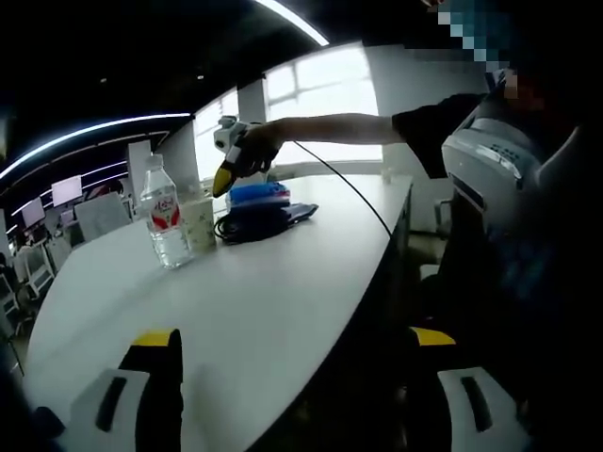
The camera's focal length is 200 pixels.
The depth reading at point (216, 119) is 11 ft.
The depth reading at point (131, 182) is 13 ft.
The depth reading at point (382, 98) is 6 ft.
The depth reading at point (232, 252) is 1 ft.
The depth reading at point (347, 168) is 8 ft.
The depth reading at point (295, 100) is 8 ft.
